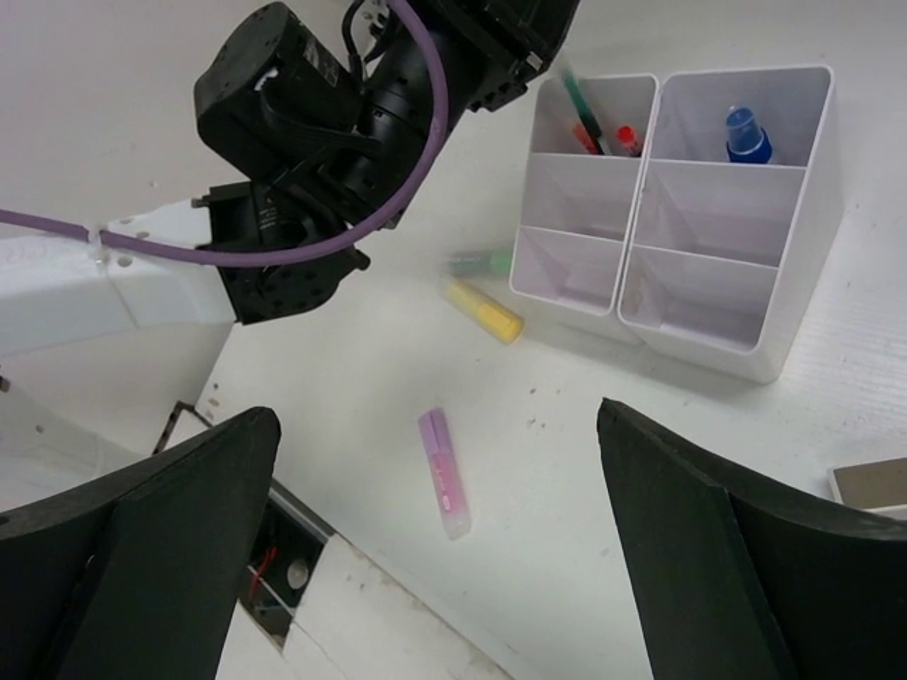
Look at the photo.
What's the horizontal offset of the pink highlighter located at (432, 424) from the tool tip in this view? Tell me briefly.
Should be 16 mm left.
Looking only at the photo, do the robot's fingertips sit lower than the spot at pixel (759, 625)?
No.
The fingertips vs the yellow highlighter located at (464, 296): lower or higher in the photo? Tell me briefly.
The fingertips are lower in the photo.
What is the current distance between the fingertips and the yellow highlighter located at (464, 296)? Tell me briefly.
approx 411 mm
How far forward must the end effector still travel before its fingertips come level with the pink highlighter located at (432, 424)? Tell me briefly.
199 mm more.
